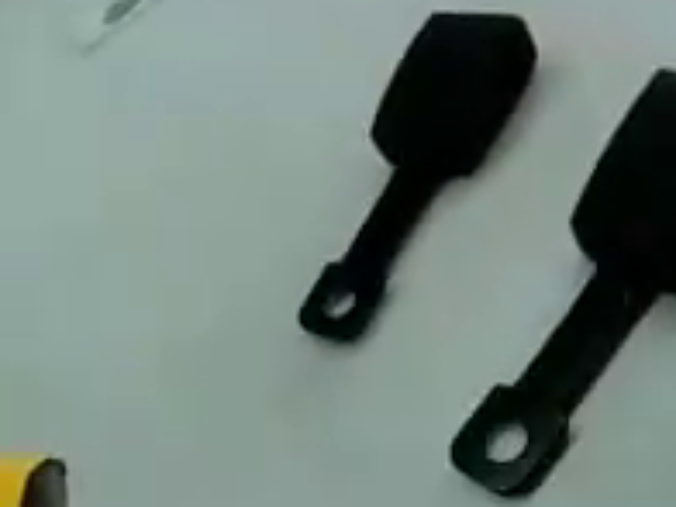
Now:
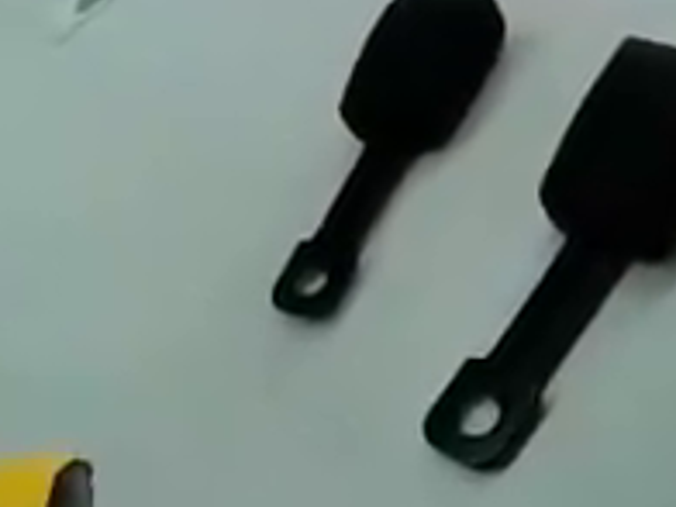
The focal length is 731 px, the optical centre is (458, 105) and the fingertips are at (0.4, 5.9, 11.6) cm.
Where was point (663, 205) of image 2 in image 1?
out of view
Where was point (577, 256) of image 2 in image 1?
[606, 286]
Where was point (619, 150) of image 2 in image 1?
[649, 181]
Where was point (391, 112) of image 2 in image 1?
[421, 137]
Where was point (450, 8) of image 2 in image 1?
[481, 35]
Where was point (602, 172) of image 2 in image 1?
[632, 203]
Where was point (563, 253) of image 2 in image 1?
[593, 282]
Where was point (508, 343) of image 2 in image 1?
[536, 370]
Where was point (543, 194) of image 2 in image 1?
[573, 223]
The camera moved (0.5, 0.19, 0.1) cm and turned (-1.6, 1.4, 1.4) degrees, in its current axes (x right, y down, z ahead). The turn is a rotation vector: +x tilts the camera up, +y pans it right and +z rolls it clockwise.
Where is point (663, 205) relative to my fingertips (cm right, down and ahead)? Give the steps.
Match in image 1: out of view, so can't triangulate
Depth by eye ≈ 21.3 cm
Right of the camera ≈ 6.2 cm
Down from the camera ≈ 3.0 cm
From the fingertips = (right, down, depth) - fingertips = (6.2, 3.0, 21.3) - (0.4, 5.9, 11.6) = (5.8, -2.9, 9.7) cm
Is that point where the fingertips would close? no
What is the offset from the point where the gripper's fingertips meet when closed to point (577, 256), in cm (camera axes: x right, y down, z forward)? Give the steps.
Match in image 1: (606, 286)
Lens distortion: too large to triangulate
Depth by eye ≈ 22.4 cm
Right of the camera ≈ 3.8 cm
Down from the camera ≈ 4.7 cm
From the fingertips = (right, down, depth) - fingertips = (3.8, 4.7, 22.4) - (0.4, 5.9, 11.6) = (3.4, -1.2, 10.8) cm
Is that point where the fingertips would close? no
